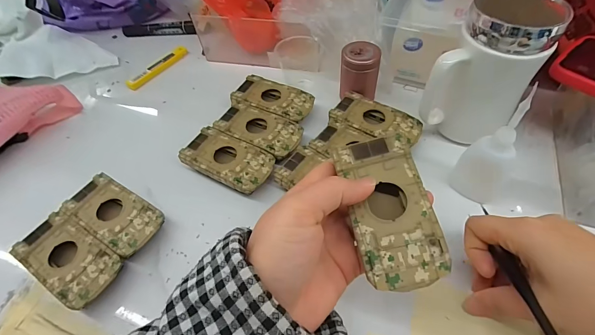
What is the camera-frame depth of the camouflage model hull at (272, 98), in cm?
39.6
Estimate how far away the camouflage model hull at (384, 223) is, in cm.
20.8
